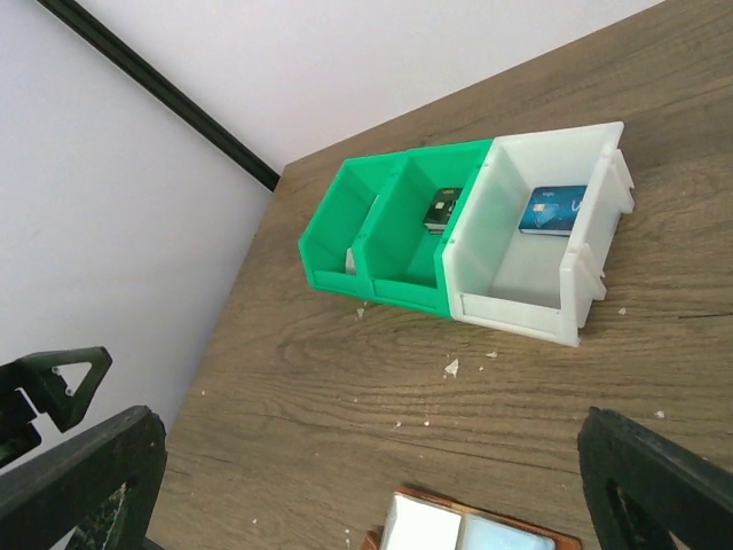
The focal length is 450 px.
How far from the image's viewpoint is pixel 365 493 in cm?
43.0

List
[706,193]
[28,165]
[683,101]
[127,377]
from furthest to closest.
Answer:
[127,377] > [28,165] > [683,101] > [706,193]

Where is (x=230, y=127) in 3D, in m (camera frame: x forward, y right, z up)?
(0.907, -0.272, 0.300)

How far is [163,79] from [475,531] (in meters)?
0.867

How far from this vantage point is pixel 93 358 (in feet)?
1.076

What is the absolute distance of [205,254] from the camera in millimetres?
870

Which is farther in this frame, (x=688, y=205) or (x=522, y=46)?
(x=522, y=46)

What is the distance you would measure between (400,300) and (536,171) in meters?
0.192

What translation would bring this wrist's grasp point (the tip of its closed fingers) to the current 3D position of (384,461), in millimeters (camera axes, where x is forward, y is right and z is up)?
(340, 18, -148)

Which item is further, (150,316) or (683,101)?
(150,316)

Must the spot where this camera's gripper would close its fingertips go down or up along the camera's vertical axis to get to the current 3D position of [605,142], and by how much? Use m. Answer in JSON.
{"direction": "up", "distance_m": 0.143}

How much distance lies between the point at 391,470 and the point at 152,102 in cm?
77.0

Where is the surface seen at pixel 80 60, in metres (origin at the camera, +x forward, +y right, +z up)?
(0.741, -0.475, 0.360)

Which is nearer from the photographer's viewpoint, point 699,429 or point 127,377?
point 699,429

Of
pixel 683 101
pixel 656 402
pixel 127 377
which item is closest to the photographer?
pixel 656 402

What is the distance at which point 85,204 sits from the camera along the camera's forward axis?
723mm

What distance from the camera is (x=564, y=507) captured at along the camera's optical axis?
12.64 inches

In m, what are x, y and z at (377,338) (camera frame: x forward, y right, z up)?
(0.527, 0.015, -0.075)

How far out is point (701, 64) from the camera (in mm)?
434

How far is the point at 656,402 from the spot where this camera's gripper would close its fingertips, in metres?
0.309

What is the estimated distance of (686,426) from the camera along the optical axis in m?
0.299

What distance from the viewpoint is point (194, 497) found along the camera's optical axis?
592 mm

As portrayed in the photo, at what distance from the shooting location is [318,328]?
60.4cm

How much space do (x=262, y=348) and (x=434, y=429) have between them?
332mm

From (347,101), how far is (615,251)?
1.744 feet

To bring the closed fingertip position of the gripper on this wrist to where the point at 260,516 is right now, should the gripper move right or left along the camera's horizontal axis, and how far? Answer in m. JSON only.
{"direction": "left", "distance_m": 0.119}

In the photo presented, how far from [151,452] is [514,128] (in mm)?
568
